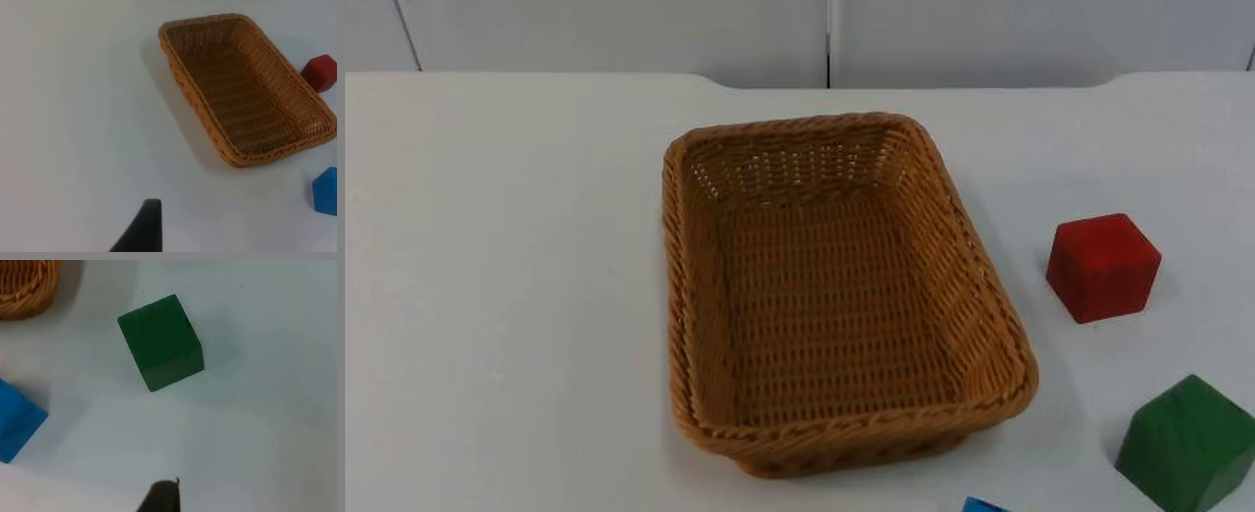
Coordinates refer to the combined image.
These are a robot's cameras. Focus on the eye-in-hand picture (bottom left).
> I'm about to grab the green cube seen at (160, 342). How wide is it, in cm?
4.8cm
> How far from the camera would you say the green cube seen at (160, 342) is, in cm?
35.0cm
